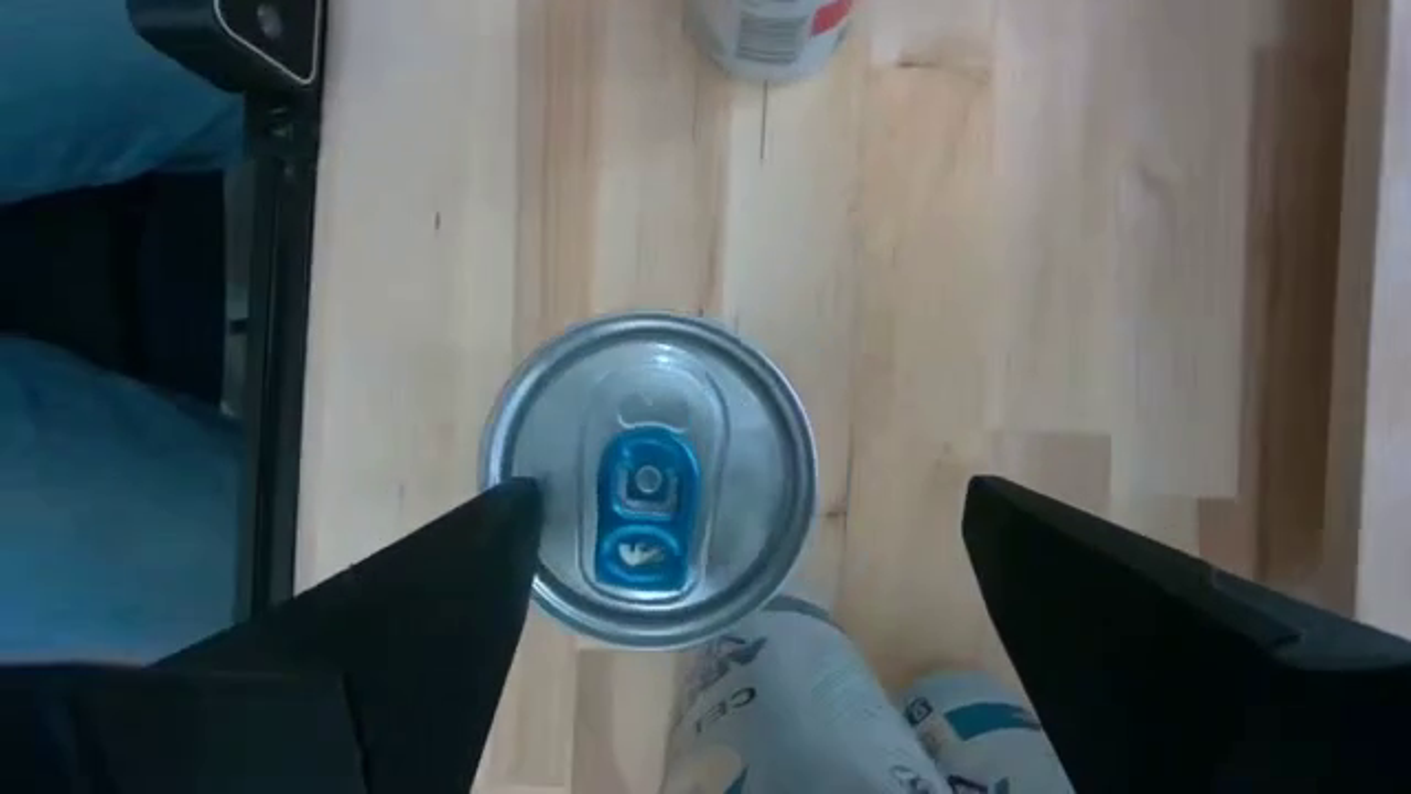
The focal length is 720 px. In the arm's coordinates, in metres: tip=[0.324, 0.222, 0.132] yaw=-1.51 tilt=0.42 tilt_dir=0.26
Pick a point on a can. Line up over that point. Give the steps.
Can: at (649, 417)
Going straight down, the gripper lands at: (771, 510)
Gap right in the image ≈ -0.019 m
Gap up in the image ≈ 0.015 m
Image right, in the arm's axes = (cos(yaw), sin(yaw)) = (cos(-1.51), sin(-1.51)) = (0.061, -0.998)
Image up, in the arm's axes = (-sin(yaw), cos(yaw)) = (0.998, 0.061)
Move = gap right × image right + gap up × image up = -0.019 × (0.061, -0.998) + 0.015 × (0.998, 0.061) = (0.014, 0.020) m
Target = tip + move = (0.324, 0.222) + (0.014, 0.020) = (0.338, 0.242) m
Length of the move = √(0.014² + 0.020²) = 0.024 m
Lined up already (within 0.02 m)? 0.024 ≥ 0.02, so no
